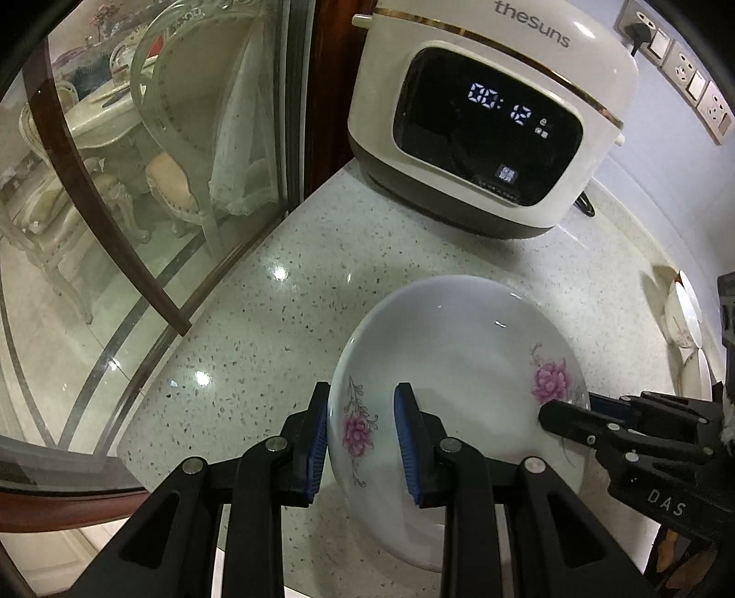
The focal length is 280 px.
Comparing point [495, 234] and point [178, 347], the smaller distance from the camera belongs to point [178, 347].
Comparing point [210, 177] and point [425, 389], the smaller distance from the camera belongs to point [425, 389].
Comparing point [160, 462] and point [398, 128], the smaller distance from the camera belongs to point [160, 462].
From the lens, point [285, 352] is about 5.8 inches away.
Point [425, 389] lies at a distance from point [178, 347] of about 5.4 inches.
